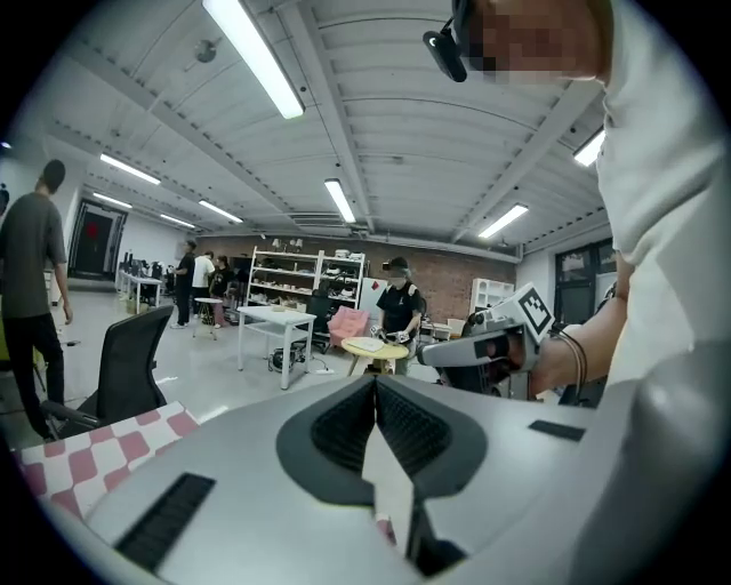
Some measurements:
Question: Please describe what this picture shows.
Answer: The picture is a fisheye view, taken from just behind a pair of gripper jaws, of a bright workshop-like room with several people, tables, chairs and shelves, and a person in a white top close by on the right.

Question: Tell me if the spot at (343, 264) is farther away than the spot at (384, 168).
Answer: yes

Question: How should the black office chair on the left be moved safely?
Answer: It should be held firmly by its backrest and rolled slowly, taking care not to bump the person standing nearby or catch the cloth beside it.

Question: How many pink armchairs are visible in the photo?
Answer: There is one pink armchair visible.

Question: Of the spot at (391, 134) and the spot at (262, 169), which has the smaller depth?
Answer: the spot at (391, 134)

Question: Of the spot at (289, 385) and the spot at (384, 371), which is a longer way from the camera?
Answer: the spot at (289, 385)

